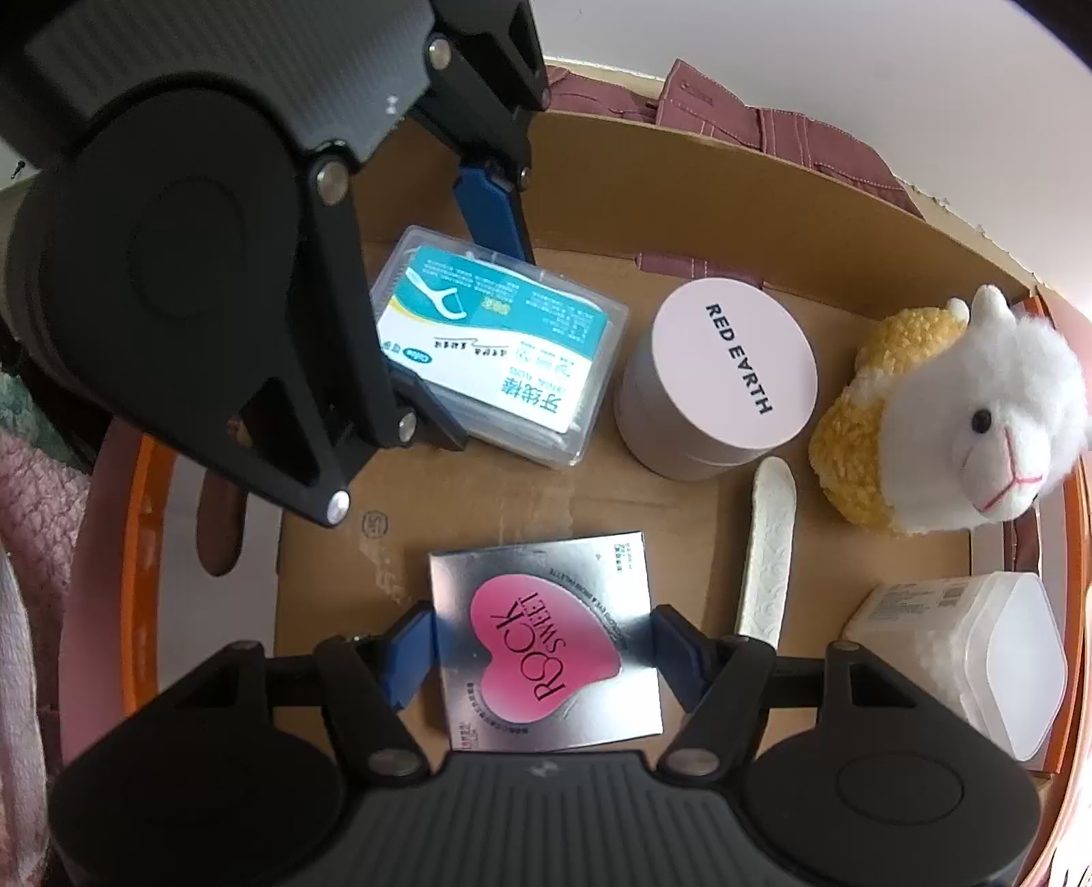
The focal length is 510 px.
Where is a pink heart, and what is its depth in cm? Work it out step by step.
Pixel: (547, 643)
Opposite edges: (492, 578), (565, 701)
Size in the image = sqrt((565 - 492)^2 + (701 - 578)^2) = 143 px
Real size: about 4.0 cm
Depth = focal length * real size / size in the image = 510 * 4.0 / 143 = 14.3 cm
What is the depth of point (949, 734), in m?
0.050
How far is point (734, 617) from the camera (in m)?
0.173
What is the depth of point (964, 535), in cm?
18.4
